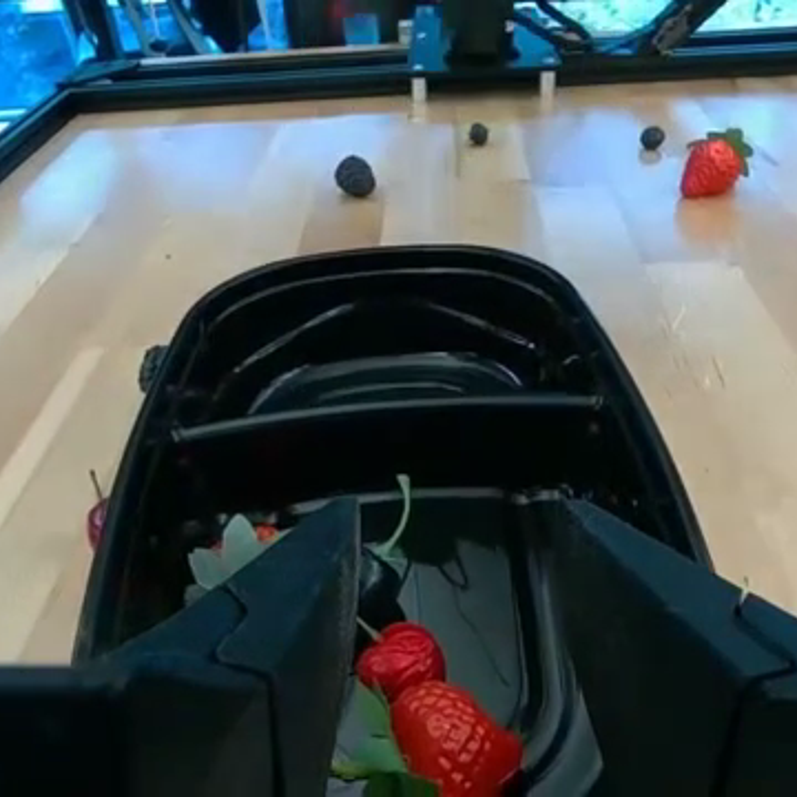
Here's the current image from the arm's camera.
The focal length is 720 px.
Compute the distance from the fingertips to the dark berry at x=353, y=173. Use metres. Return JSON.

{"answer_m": 0.380}

